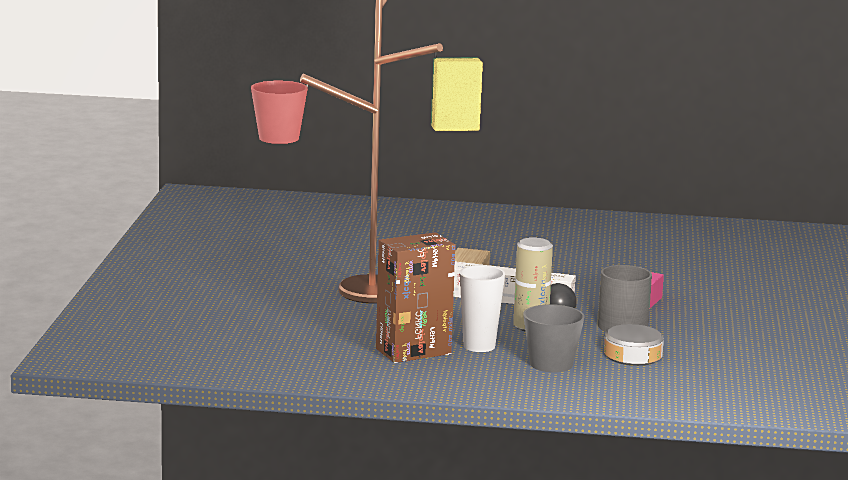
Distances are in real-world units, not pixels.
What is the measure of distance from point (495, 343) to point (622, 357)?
18.9 cm

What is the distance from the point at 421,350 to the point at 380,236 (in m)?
0.568

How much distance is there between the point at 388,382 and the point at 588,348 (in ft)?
1.081

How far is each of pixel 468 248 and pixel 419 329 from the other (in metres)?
0.524

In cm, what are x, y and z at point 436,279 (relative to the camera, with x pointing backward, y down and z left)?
(-294.0, 5.6, -1.8)

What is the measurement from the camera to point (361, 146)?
3699 millimetres

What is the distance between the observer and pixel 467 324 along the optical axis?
9.821 ft

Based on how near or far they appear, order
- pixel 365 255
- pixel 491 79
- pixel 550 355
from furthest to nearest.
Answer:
pixel 491 79
pixel 365 255
pixel 550 355

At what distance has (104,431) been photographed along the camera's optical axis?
190.77 inches

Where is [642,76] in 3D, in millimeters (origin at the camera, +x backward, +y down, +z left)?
(-3605, -285, -381)

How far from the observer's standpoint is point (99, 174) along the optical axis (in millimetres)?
6853

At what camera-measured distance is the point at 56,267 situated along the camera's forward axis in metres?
5.947

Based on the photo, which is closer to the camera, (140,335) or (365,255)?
(140,335)

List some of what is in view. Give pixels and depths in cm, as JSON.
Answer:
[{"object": "can", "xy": [532, 276], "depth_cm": 305.5}, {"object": "box", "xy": [415, 297], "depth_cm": 293.3}]

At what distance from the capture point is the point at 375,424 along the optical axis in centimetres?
386.2

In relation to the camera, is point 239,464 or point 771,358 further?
point 239,464

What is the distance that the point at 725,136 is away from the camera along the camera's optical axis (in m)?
3.622

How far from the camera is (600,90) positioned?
362.1cm
